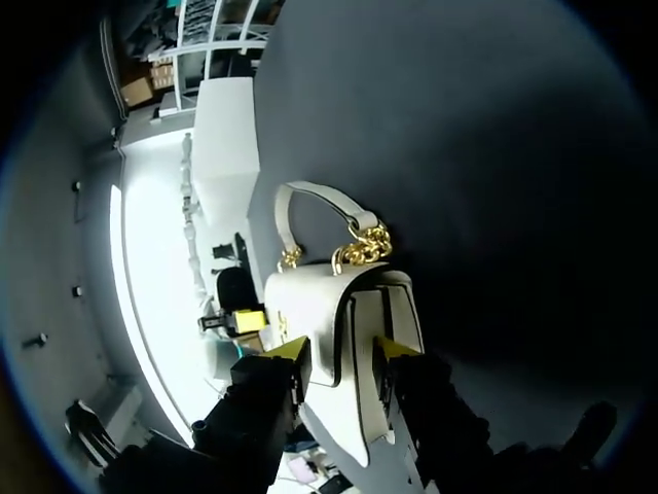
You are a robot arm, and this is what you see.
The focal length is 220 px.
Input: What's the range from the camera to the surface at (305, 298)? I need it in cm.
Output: Close to 12.9 centimeters.
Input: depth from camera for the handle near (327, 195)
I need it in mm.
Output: About 160 millimeters from the camera.
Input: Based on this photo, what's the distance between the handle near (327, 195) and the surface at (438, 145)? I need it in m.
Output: About 0.093 meters apart.
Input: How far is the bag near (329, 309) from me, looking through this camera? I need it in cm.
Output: Close to 10.3 centimeters.
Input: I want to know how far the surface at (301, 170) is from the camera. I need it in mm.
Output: About 221 millimeters from the camera.
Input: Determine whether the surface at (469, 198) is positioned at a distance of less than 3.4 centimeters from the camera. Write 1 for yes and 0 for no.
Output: 0
